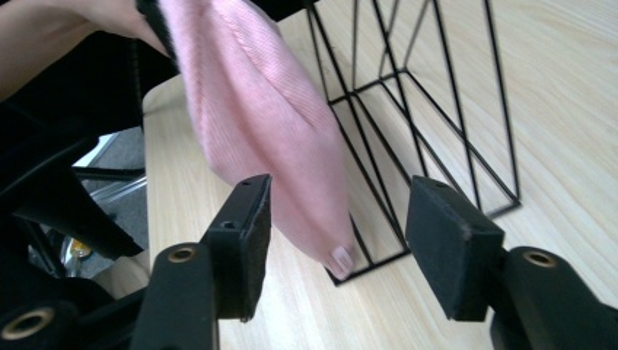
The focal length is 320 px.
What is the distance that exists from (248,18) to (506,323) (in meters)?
0.16

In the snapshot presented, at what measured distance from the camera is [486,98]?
30.8cm

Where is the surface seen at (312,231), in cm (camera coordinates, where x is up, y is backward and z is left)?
(-3.6, -20.3, -0.3)

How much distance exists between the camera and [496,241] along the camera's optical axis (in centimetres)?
6.9

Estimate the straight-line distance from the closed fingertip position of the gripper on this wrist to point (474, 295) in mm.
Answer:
53

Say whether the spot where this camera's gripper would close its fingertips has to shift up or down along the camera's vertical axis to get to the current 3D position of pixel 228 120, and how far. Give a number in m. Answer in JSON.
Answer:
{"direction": "up", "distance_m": 0.033}

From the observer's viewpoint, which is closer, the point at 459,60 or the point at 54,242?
the point at 459,60

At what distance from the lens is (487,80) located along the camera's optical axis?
31.8 cm

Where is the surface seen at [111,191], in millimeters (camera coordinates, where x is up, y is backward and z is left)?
(-72, -1333, 834)

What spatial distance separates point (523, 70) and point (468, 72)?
50 millimetres

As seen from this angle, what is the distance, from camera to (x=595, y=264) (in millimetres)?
215

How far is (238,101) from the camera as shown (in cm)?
15.7

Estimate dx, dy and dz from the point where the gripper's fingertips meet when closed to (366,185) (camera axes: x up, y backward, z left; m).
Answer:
(-0.004, -0.185, -0.045)

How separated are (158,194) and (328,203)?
0.841ft

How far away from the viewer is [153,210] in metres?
0.36

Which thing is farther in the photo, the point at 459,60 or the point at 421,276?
the point at 459,60

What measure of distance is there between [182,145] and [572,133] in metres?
0.40

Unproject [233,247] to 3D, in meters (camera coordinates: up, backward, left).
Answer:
(-0.016, -0.071, 0.017)

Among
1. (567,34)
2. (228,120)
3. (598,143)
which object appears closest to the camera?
(228,120)

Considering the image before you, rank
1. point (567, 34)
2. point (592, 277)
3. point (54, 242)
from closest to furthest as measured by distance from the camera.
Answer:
point (592, 277), point (567, 34), point (54, 242)

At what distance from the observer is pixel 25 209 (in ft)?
1.44

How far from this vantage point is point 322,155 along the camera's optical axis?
0.573ft

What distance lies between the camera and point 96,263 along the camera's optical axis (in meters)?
1.22

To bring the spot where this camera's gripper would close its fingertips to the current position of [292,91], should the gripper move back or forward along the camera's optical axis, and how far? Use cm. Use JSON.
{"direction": "forward", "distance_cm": 4.8}

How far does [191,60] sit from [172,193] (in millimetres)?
252

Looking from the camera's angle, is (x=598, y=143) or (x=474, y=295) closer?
(x=474, y=295)

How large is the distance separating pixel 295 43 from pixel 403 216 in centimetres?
29.5
